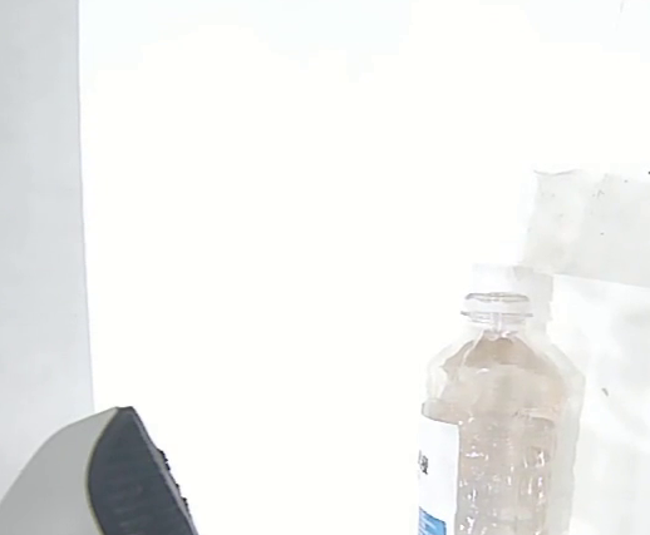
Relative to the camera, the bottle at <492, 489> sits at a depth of 21 cm.
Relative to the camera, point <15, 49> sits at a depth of 120 cm.
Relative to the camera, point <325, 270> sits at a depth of 33 cm.
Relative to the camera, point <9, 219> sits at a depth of 121 cm.
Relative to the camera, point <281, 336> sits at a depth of 34 cm.
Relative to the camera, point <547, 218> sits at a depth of 28 cm.
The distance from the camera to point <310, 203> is 33 cm.
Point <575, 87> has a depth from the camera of 28 cm.
